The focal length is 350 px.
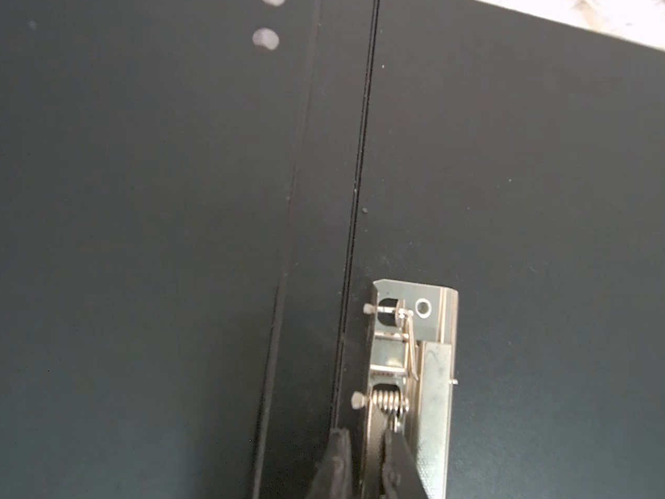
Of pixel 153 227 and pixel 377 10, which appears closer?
pixel 153 227

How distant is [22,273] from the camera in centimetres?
9.9

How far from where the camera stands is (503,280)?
11.3 cm

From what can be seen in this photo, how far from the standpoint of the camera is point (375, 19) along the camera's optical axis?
0.126 metres

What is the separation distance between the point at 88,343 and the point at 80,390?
1.1 centimetres

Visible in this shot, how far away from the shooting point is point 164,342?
9.7cm

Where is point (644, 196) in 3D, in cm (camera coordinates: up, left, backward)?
(1.9, -12.2, -12.3)

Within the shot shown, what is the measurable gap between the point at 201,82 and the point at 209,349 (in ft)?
0.246

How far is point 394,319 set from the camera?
0.105 meters

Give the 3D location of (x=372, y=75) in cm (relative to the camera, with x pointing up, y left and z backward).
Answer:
(5.6, -1.5, -12.2)

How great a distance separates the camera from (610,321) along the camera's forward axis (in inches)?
4.45

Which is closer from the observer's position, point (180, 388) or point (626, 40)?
point (180, 388)

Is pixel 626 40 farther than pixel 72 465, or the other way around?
pixel 626 40

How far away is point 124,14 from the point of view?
11.4 centimetres

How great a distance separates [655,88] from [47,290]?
22.4 cm

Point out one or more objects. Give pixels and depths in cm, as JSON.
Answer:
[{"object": "metal clip", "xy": [417, 349], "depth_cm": 10.5}, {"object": "folder", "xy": [635, 251], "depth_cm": 11.8}]

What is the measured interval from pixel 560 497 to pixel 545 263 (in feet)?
0.231

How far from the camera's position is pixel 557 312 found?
112 millimetres
